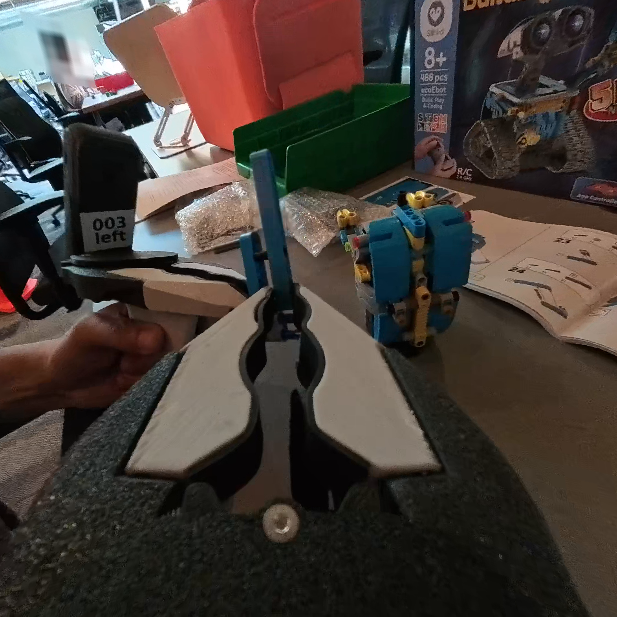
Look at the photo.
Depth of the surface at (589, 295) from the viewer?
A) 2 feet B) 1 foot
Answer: B
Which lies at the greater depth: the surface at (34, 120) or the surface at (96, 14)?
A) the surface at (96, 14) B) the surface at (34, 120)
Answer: A
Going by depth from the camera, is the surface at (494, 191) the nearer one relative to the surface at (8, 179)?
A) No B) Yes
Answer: B
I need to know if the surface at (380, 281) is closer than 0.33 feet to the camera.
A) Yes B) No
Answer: B
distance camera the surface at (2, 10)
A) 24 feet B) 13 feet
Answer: B
